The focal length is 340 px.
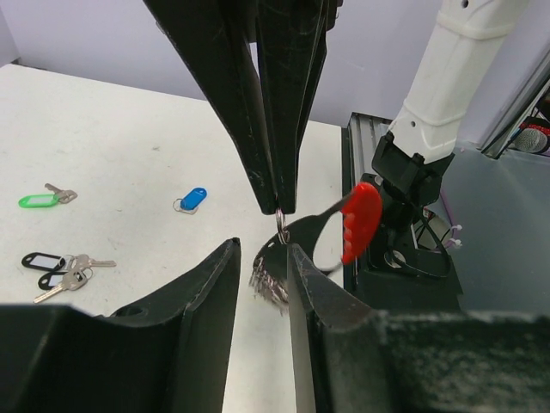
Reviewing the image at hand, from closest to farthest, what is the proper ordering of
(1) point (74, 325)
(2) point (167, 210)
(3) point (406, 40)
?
(1) point (74, 325) → (2) point (167, 210) → (3) point (406, 40)

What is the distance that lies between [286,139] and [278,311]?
1.005ft

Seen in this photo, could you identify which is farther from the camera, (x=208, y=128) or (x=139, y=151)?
(x=208, y=128)

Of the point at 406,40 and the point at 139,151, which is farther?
the point at 406,40

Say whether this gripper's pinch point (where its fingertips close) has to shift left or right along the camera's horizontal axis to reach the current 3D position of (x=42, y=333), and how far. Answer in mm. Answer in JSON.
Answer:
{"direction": "left", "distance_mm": 17}

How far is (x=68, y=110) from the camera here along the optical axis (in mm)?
606

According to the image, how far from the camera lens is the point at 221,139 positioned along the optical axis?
608 mm

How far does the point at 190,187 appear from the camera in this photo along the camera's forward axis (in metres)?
0.514

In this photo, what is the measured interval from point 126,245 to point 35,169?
207 mm

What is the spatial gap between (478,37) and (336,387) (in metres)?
0.347

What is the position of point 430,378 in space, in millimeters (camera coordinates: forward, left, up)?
(30, -14, -15)

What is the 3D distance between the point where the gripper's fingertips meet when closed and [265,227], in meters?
0.329

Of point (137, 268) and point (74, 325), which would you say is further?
point (137, 268)

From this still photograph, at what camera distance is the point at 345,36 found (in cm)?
62.3

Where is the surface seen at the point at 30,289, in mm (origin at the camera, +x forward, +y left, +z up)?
(368, 268, -87)

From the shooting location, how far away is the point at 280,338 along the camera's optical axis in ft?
1.215

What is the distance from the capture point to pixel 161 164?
53.9 cm

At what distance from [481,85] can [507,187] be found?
20.0 cm

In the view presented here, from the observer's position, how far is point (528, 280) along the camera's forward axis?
47.9 cm

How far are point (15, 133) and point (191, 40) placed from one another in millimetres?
601

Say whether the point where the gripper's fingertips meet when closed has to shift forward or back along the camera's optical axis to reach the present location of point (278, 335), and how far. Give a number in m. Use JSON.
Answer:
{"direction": "forward", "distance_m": 0.223}

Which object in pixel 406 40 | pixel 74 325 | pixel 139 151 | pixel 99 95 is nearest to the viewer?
pixel 74 325

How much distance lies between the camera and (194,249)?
43.5cm

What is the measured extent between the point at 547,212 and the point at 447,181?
0.180 m

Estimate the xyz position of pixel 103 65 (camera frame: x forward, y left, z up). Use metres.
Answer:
(0.721, 0.365, 0.311)

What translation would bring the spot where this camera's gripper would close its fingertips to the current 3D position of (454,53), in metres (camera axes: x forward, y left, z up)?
(0.161, -0.173, 0.162)

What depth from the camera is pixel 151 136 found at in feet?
1.927
